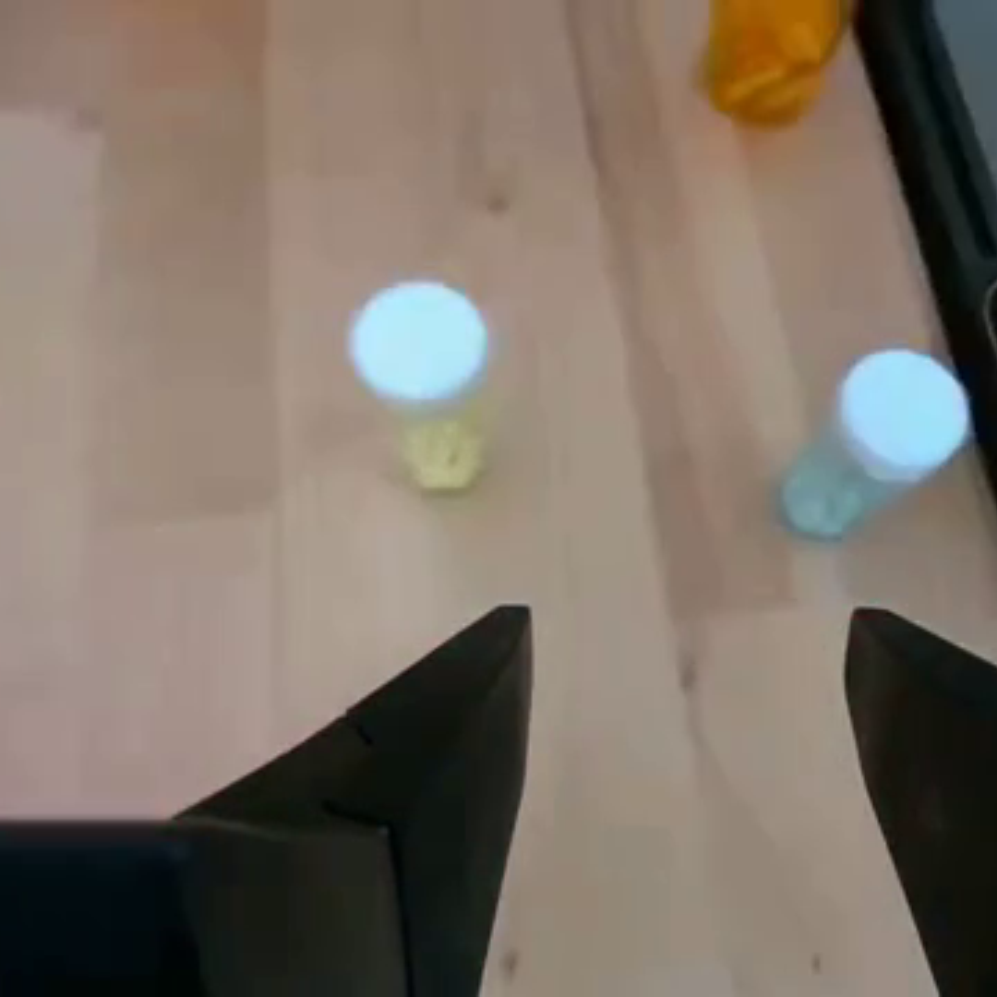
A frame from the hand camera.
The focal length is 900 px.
**Which way along the image's horizontal axis does the greenish bottle near (890, 436) need to go to meet the yellowish bottle near (425, 375)? Select left or right.
[A] right
[B] left**
B

**Down or up in the image: which way moves the gripper away from the yellowish bottle near (425, 375)?
[A] down
[B] up**
A

